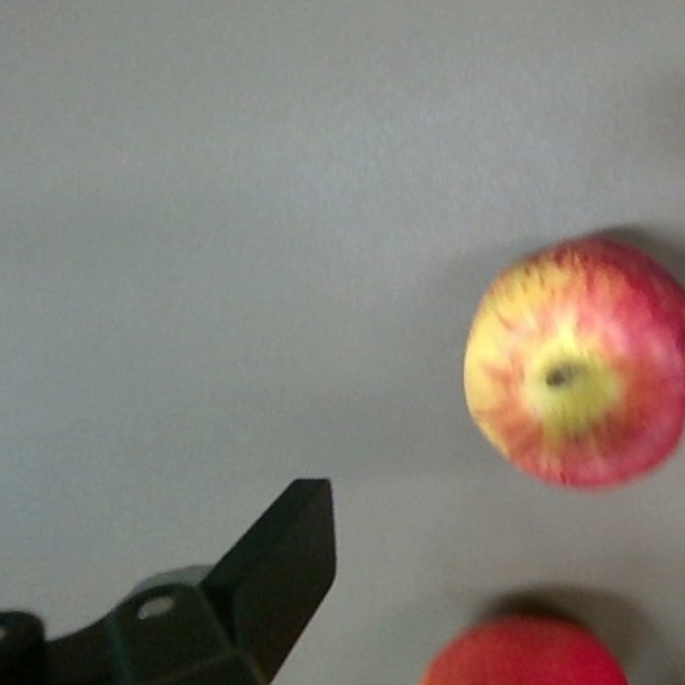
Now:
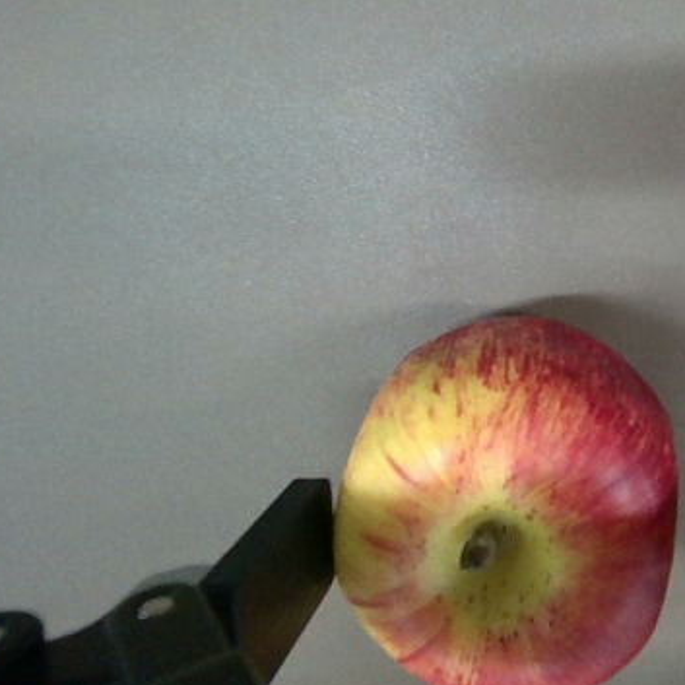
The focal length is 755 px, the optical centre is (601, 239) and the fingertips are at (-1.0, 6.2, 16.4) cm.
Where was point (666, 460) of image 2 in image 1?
[684, 318]
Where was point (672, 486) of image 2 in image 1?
out of view
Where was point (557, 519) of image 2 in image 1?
[609, 355]
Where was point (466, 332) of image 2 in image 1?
[546, 249]
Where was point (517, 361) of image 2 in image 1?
[579, 256]
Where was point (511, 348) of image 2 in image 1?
[576, 249]
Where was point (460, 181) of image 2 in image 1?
[541, 151]
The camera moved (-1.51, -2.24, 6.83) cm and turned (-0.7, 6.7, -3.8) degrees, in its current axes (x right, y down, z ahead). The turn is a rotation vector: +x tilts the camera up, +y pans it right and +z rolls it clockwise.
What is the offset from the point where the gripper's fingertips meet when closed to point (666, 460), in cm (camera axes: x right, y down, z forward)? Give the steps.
Match in image 1: (684, 318)
Lens distortion: small
Corrected for the turn = (684, 318) rotated by (0.7, -6.7, 3.8) degrees = (590, 311)
Disparity in y = 311 − 460 = -149 px
Pixels from centre = 311 − 239 = 72 px
Depth = (focal length × move down − pixels from centre × move ahead) ÷ disparity = (755 × (-2.24) − 72 × 6.83) ÷ (-149) = (-1691.2 − 491.76) ÷ (-149) = -2182.96 ÷ (-149) = 14.7 cm
Right of the camera = (x − centre x) × depth ÷ focal length = (666 − 601) × 14.7 ÷ 755 = 1.3 cm
Down from the camera = (y − centre y) × depth ÷ focal length = (460 − 239) × 14.7 ÷ 755 = 4.3 cm
Offset = (right, down, depth) − fingertips = (1.3, 4.3, 14.7) − (-1.0, 6.2, 16.4) = (2.3, -1.9, -1.7) cm
Would closing now pinch that exact spot? no
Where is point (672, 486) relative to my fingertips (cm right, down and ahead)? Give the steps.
Match in image 1: out of view, so can't triangulate
Estimated depth ≈ 14.9 cm
Right of the camera = (x − centre x) × depth ÷ focal length = (672 − 601) × 14.9 ÷ 755 = 1.4 cm
Down from the camera = (y − centre y) × depth ÷ focal length = (486 − 239) × 14.9 ÷ 755 = 4.9 cm
Offset = (right, down, depth) − fingertips = (1.4, 4.9, 14.9) − (-1.0, 6.2, 16.4) = (2.4, -1.3, -1.5) cm
Would closing now pinch that exact spot? maybe
